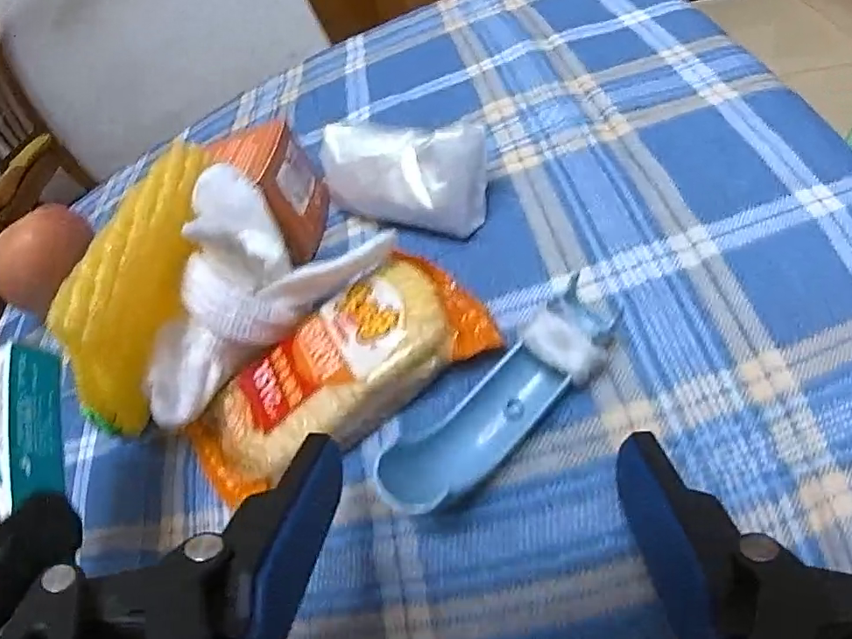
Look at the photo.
the depth at the orange carton? roughly 0.185 m
Check whether the width of the white bag near (408, 177) is under 0.02 m. Answer yes or no. no
How much distance separates the camera from the snack pack near (359, 359)? roughly 0.142 m
